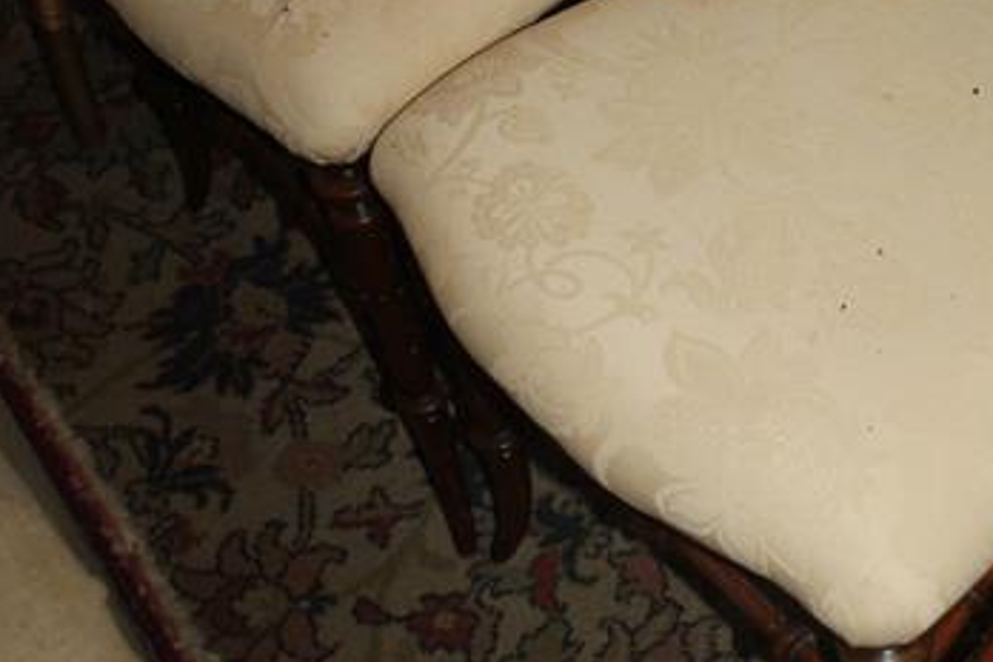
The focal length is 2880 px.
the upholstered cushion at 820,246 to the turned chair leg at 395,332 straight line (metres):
0.4
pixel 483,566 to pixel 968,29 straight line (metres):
0.5
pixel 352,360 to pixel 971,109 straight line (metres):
0.7
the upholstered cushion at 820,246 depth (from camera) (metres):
1.5
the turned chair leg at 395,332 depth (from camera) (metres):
1.8
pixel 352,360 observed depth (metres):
2.1
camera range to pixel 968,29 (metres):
1.6
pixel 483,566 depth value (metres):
1.9
